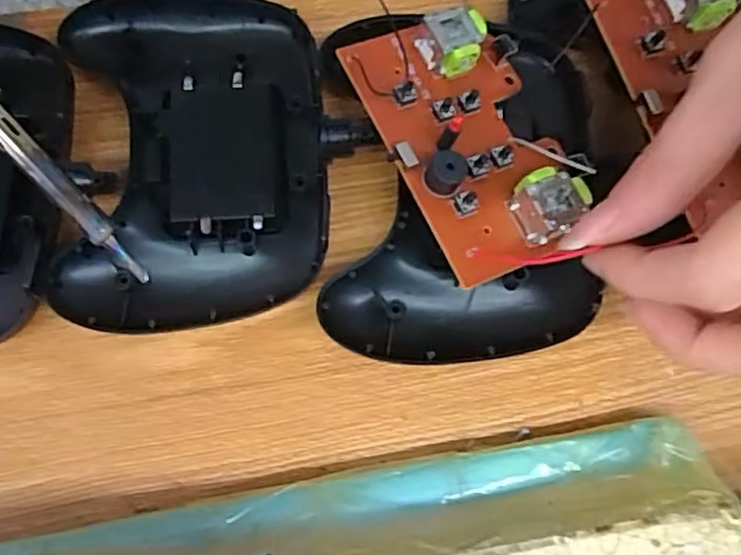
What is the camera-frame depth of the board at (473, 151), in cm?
21.4
